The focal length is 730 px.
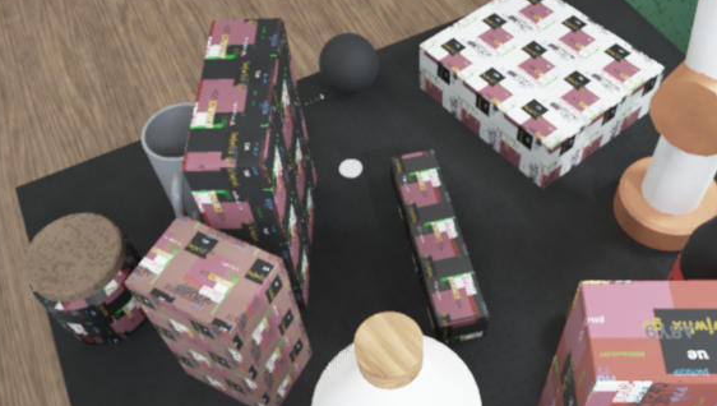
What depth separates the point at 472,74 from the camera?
748mm

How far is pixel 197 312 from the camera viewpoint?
49.6cm

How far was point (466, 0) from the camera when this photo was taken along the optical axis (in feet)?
6.50

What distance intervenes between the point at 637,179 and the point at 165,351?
1.542 ft

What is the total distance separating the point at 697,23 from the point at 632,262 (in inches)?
9.42

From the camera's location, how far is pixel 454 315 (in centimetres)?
61.6

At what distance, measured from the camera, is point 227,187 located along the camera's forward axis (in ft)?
1.73

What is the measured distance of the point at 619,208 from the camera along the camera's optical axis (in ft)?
2.26

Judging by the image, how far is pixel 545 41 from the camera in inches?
30.25

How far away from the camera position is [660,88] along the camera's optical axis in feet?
1.84

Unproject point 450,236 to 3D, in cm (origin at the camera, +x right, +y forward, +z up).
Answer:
(8.5, 66.3, -3.1)

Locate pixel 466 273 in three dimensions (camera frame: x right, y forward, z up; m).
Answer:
(0.096, 0.639, -0.063)

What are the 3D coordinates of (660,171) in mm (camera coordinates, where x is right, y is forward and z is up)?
(267, 636, 28)

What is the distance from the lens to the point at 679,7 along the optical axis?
2.912ft

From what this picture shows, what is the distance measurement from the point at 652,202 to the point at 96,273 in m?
0.49
